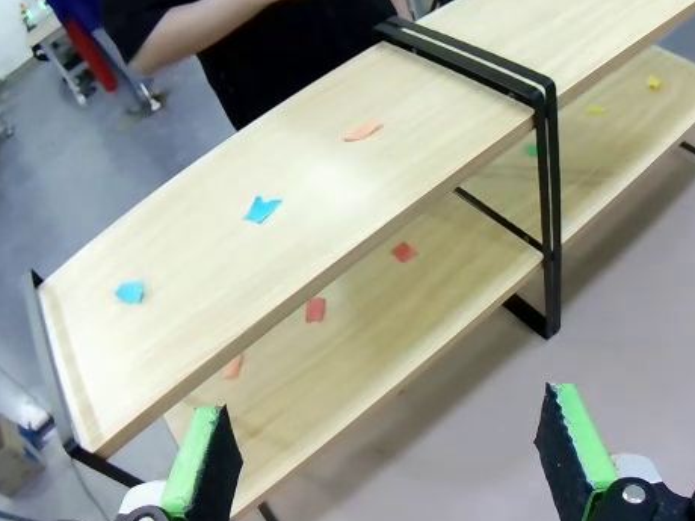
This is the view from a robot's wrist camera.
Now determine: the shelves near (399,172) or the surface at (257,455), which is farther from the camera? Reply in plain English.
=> Probably the surface at (257,455).
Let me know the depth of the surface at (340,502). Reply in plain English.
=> That's 58.4 cm.
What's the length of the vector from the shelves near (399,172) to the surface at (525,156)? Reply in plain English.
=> It's about 29.0 cm.
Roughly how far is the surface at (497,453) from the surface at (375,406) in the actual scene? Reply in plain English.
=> The distance is about 18.5 cm.
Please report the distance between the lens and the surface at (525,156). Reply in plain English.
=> Looks like 60.5 cm.
